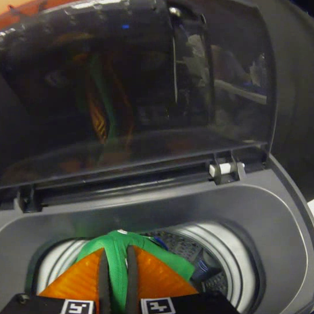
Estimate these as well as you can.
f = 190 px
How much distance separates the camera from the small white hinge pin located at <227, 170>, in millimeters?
I'd say 234 millimeters.
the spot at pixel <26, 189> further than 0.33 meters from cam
nope
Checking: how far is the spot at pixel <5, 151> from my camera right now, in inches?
It's 7.2 inches away.
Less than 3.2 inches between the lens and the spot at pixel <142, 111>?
nope
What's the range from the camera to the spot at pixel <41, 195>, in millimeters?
The camera is 213 millimeters from the spot at pixel <41, 195>.
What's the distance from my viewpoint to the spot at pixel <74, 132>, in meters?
Maybe 0.196 meters.
